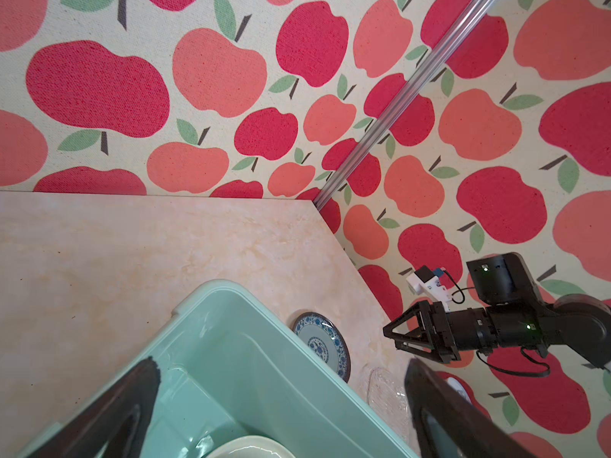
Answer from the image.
Quick one: depth of the spot at (x=191, y=421)?
345 mm.

Given the spot at (x=202, y=118) and the spot at (x=313, y=249), return the one farther from the camera.
The spot at (x=313, y=249), it's more distant.

How do the spot at (x=194, y=42) and the spot at (x=30, y=389) compare, which is closer to the camera?
The nearer one is the spot at (x=30, y=389).

Where along the depth axis is the spot at (x=56, y=296), counting from the camera?
I'd estimate 331 mm.

Distance of the spot at (x=543, y=36) from camera < 400 mm? (yes/no)
no

Any idea how far the spot at (x=191, y=421) is from the spot at (x=202, y=118)?
About 484 mm apart.

